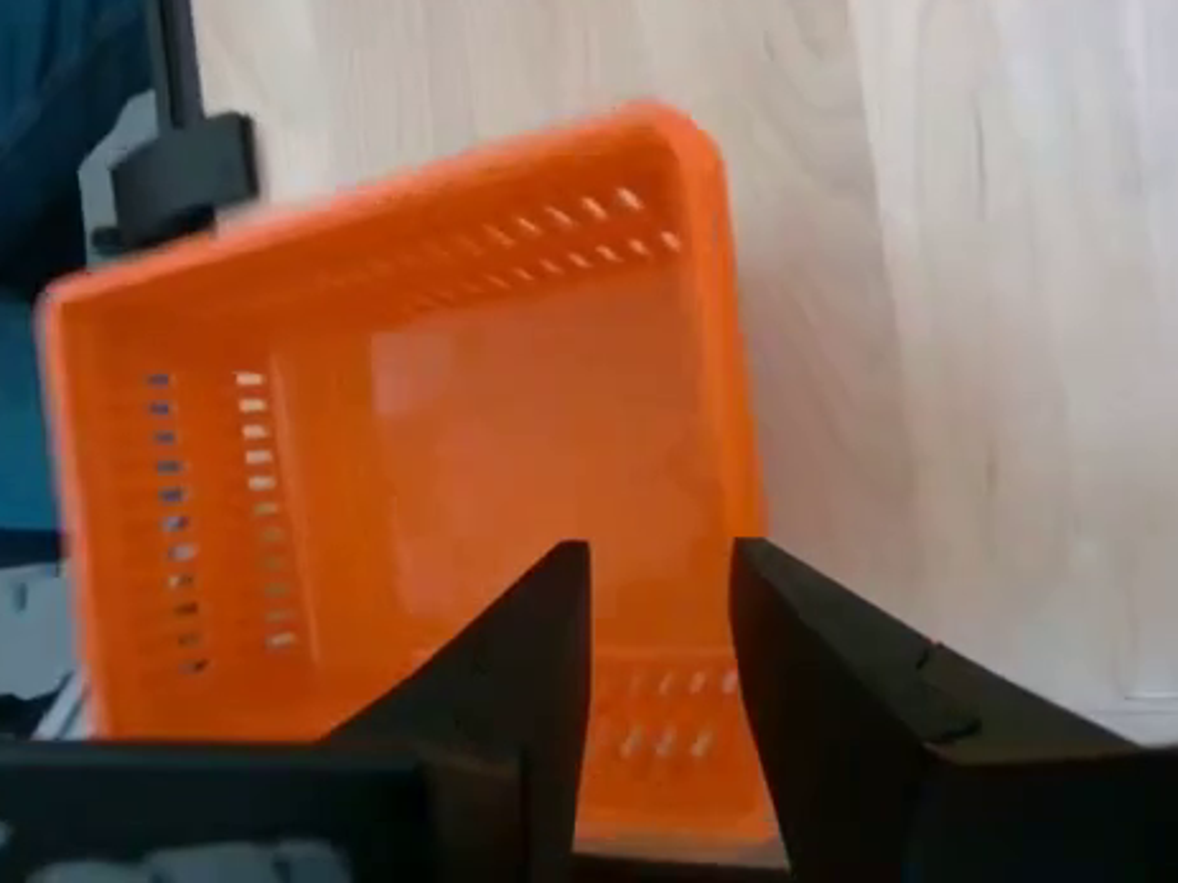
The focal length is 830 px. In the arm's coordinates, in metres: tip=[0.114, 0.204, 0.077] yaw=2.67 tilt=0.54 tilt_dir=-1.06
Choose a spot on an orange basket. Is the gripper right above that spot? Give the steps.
Orange basket: at (426, 426)
Spot straight below the gripper: (795, 492)
Gap right in the image ≈ -0.096 m
Gap up in the image ≈ 0.012 m
Image right, in the arm's axes = (cos(yaw), sin(yaw)) = (cos(2.67), sin(2.67)) = (-0.891, 0.454)
Image up, in the arm's axes = (-sin(yaw), cos(yaw)) = (-0.454, -0.891)
Move = gap right × image right + gap up × image up = -0.096 × (-0.891, 0.454) + 0.012 × (-0.454, -0.891) = (0.080, -0.054) m
New position = tip + move = (0.114, 0.204) + (0.080, -0.054) = (0.194, 0.150) m
Length of the move = √(0.080² + (-0.054)²) = 0.097 m
Lined up (within 0.02 m)? 0.097 ≥ 0.02, so no
